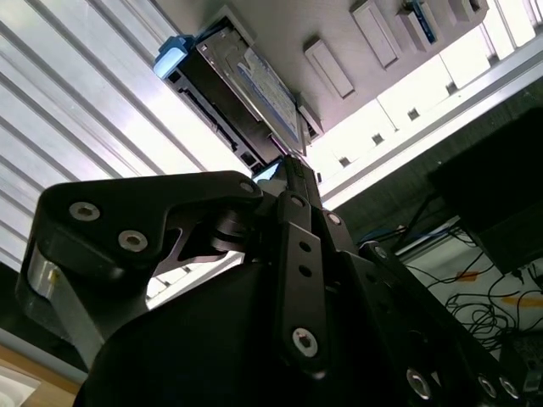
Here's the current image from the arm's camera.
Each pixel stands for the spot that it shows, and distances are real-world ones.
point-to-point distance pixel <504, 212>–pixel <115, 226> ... 46 inches
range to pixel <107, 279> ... 3 inches
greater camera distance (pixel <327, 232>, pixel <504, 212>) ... pixel <504, 212>
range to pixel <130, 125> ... 13 inches
